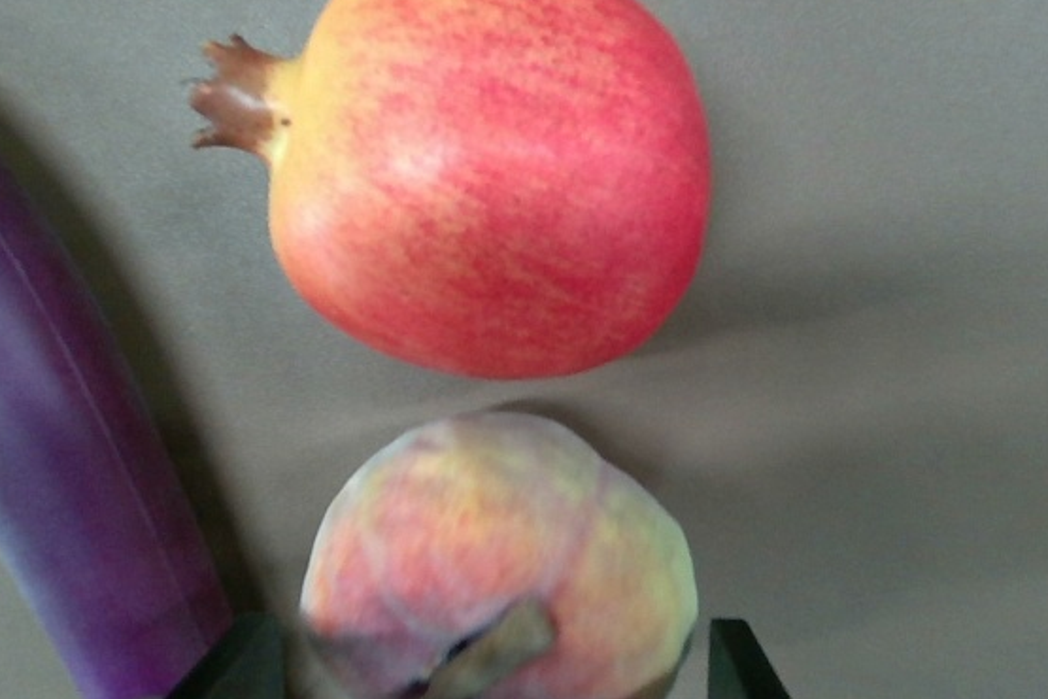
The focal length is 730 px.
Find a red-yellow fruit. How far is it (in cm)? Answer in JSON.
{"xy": [488, 152], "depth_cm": 10.0}
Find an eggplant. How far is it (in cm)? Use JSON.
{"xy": [53, 461], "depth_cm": 15.6}
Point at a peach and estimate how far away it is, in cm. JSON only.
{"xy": [499, 630], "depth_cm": 13.0}
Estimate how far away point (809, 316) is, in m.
0.173
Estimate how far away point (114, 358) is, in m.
0.168
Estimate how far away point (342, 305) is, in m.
0.114
